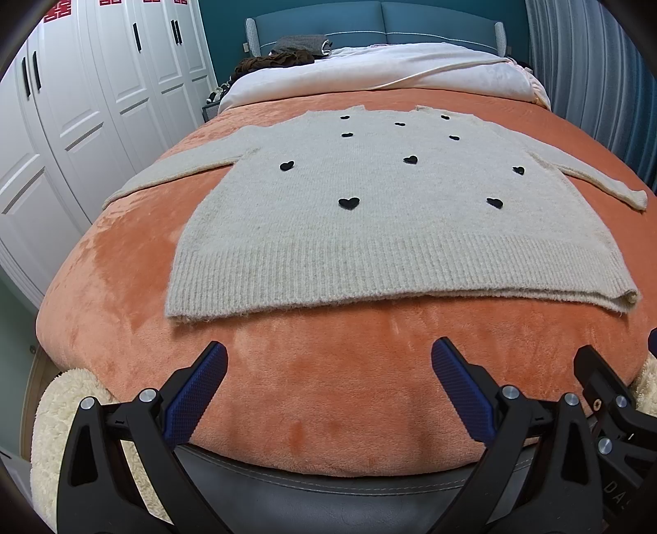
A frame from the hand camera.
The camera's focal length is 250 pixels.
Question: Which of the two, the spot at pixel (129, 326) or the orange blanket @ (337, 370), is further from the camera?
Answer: spot at pixel (129, 326)

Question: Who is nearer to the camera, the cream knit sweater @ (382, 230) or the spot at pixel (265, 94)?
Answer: cream knit sweater @ (382, 230)

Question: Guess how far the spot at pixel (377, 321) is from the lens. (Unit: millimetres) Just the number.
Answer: 157

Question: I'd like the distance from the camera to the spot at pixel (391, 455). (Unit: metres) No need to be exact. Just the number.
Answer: 0.11

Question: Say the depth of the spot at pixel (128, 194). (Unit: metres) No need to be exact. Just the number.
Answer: 0.40

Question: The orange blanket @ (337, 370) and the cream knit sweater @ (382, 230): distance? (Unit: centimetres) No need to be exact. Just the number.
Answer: 12

